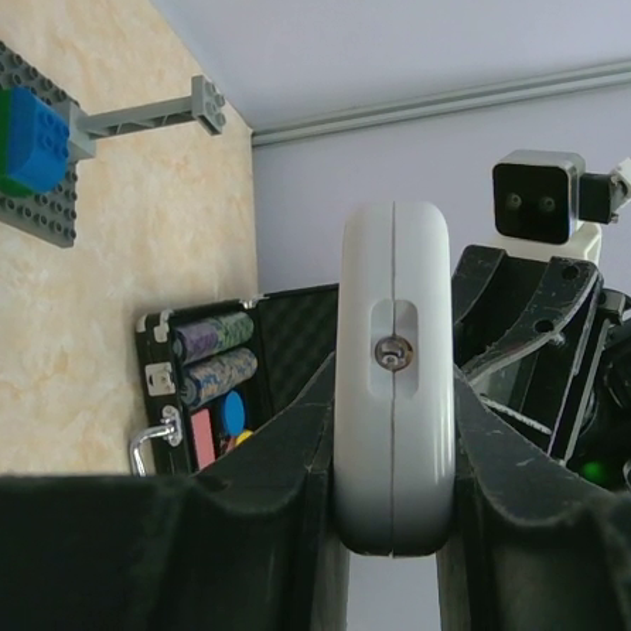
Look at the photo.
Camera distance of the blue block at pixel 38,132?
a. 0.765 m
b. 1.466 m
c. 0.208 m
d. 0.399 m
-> d
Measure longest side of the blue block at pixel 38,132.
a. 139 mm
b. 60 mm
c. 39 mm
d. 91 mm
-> b
